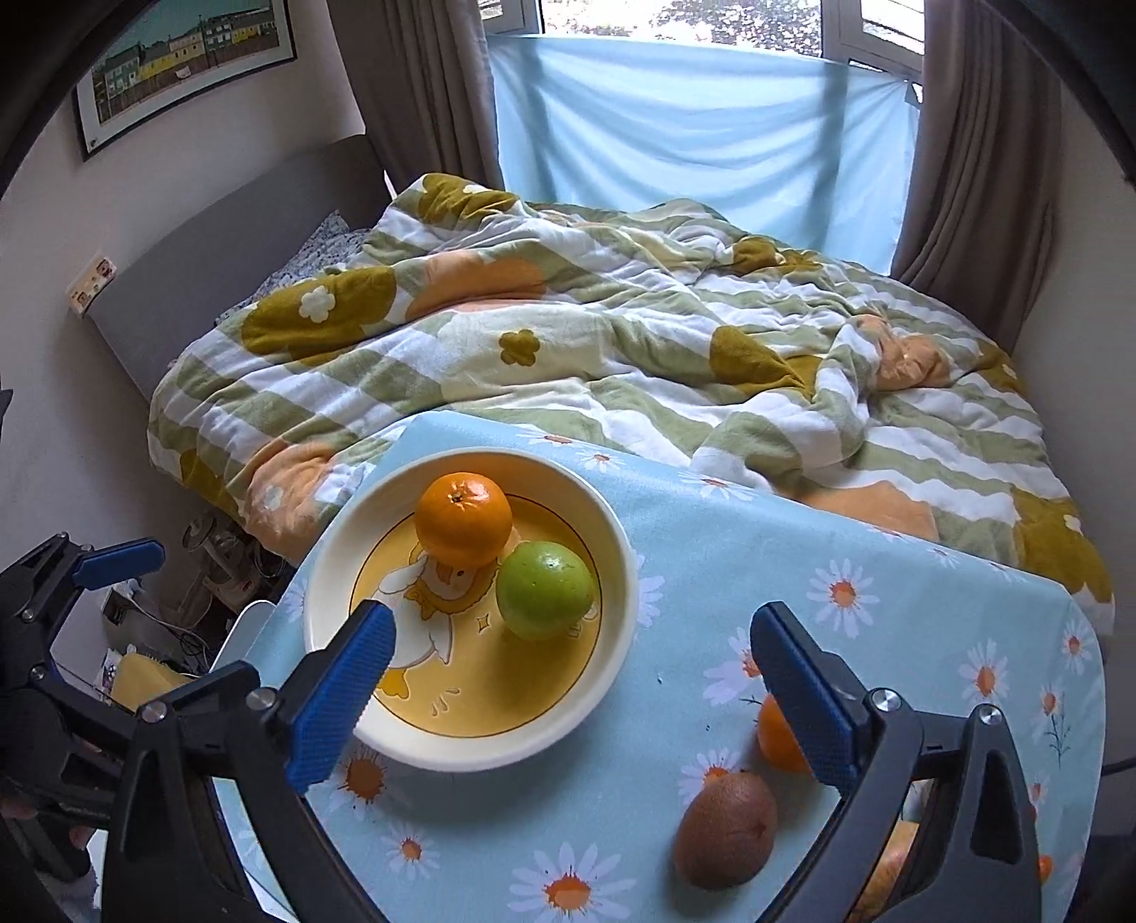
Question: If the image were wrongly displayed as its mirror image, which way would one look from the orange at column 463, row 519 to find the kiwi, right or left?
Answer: left

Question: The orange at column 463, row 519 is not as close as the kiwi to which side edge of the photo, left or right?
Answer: right

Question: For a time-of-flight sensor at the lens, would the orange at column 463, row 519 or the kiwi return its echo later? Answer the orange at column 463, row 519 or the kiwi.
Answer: the orange

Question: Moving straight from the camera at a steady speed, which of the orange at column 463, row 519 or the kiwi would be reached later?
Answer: the orange

